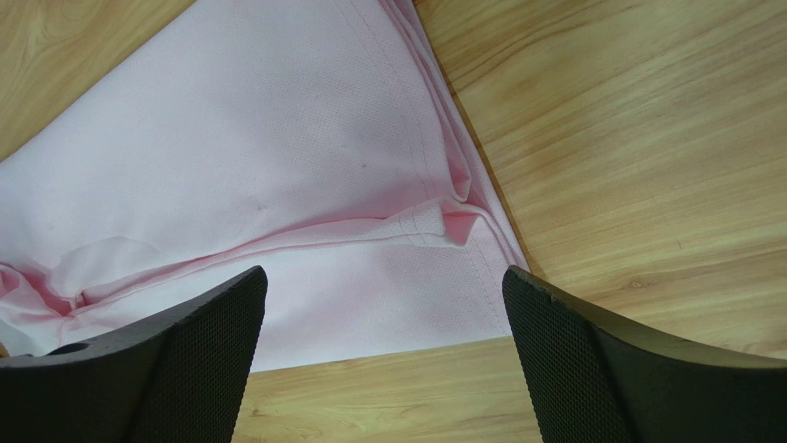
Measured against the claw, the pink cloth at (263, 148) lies left.
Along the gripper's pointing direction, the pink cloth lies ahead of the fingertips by 8 centimeters.
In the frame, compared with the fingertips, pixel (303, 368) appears lower.
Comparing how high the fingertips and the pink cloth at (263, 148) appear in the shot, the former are lower.
